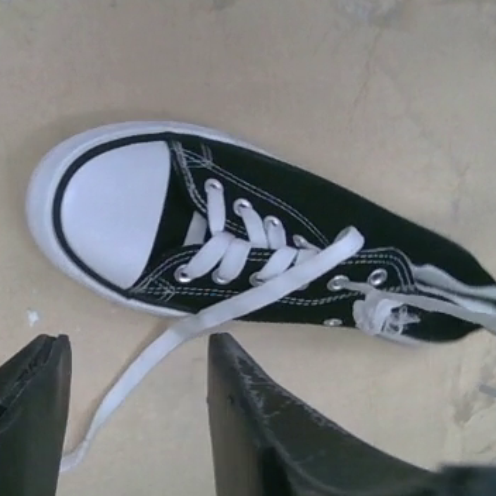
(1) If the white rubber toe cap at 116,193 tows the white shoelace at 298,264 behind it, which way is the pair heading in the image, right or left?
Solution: left
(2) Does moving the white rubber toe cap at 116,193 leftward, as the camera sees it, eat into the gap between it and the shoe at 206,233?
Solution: no
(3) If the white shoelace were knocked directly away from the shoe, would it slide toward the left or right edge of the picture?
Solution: right
